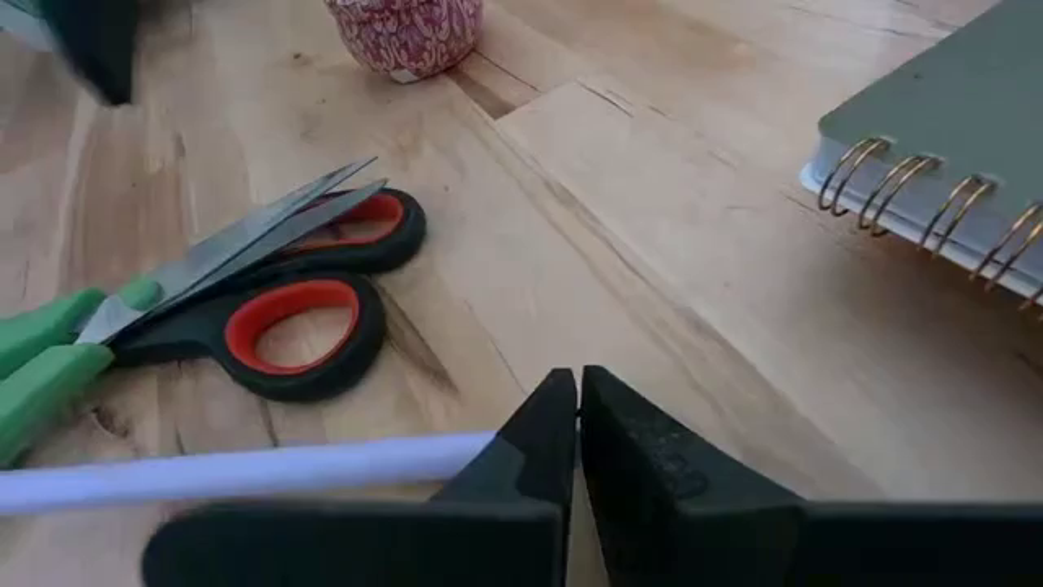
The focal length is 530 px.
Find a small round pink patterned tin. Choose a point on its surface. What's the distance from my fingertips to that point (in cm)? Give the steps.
Where the fingertips would meet: at (576, 386), depth: about 10.9 cm
Small round pink patterned tin: at (408, 38), depth: about 20.3 cm
Ahead = object depth - fingertip depth = 20.3 - 10.9 = 9.4 cm
Right of the fingertips: about -5.6 cm
Down from the fingertips: about -11.9 cm
Distance = sqrt(ahead^2 + right^2 + down^2) = sqrt(9.4^2 + (-5.6)^2 + (-11.9)^2) = 16.2 cm
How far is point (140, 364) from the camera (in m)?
0.16
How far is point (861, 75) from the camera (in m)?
0.16
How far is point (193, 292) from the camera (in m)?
0.15
